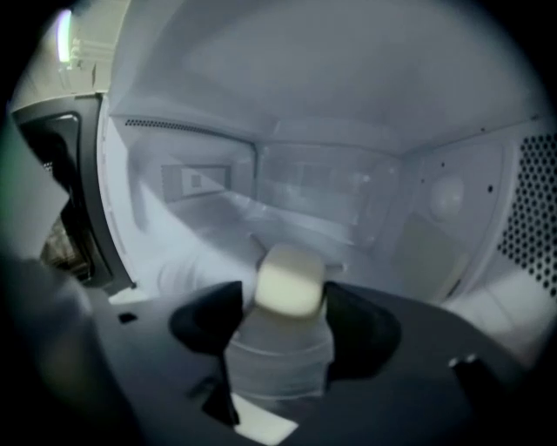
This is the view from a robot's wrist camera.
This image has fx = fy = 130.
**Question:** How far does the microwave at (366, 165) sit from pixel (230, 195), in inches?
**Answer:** They're about 10.4 inches apart.

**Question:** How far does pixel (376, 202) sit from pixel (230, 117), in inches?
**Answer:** They're about 10.5 inches apart.

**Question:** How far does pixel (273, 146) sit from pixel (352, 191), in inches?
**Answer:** They're about 6.8 inches apart.

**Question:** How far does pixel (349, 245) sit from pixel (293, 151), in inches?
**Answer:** They're about 8.2 inches apart.

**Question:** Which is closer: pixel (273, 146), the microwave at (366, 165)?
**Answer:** The microwave at (366, 165) is nearer.

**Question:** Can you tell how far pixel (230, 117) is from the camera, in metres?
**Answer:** 0.142 metres, roughly.

